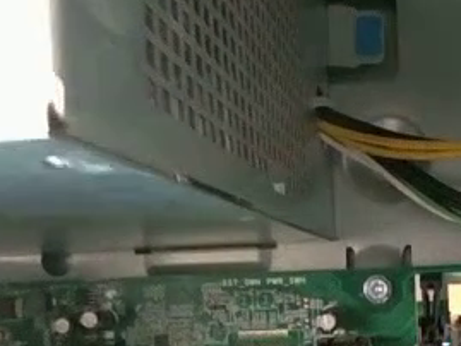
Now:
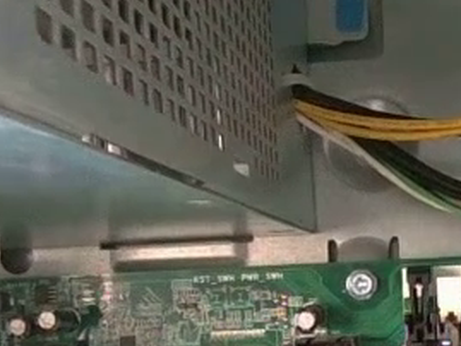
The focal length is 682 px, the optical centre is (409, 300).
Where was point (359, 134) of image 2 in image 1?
[378, 153]
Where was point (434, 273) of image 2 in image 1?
[444, 279]
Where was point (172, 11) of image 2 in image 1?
[230, 58]
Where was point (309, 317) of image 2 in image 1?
[330, 319]
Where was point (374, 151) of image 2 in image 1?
[392, 169]
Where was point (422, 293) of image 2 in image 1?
[434, 298]
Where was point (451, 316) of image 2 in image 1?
out of view
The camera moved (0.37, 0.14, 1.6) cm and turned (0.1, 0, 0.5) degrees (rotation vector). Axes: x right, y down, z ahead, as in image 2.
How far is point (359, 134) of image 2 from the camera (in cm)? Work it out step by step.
Match in image 1: (378, 153)
Lens distortion: small
With the camera's turn undone = (378, 153) rotated by (-0.1, 0, -0.5) degrees = (377, 155)
Shift in y = 155 − 134 = 21 px
Pixels from centre = 155 − 300 = -145 px
Depth = (focal length × move down − pixels from centre × move ahead) / shift = (682 × 0.14 − (-145) × 1.6) / 21 = (95.48 − (-232)) / 21 = 327.48 / 21 = 15.6 cm
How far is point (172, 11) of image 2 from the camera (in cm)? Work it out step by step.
Match in image 1: (230, 58)
Lens distortion: small
With the camera's turn undone = (230, 58) rotated by (-0.1, 0, -0.5) degrees = (228, 61)
Shift in x = 228 − 172 = 56 px
Pixels from centre = 228 − 409 = -181 px
Depth = (focal length × move right − pixels from centre × move ahead) / shift = (682 × 0.37 − (-181) × 1.6) / 56 = (252.34 − (-289.6)) / 56 = 541.94 / 56 = 9.7 cm
